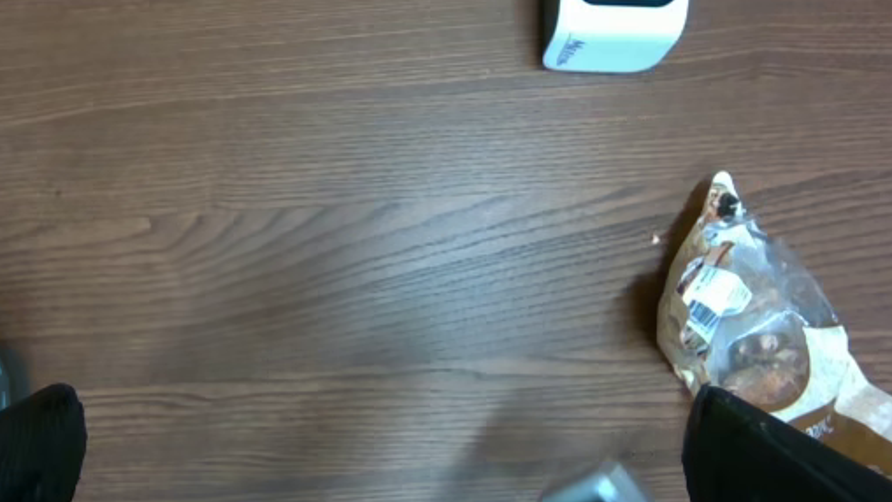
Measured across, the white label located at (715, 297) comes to 4.3 cm.
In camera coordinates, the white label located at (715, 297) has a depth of 38.4 cm.
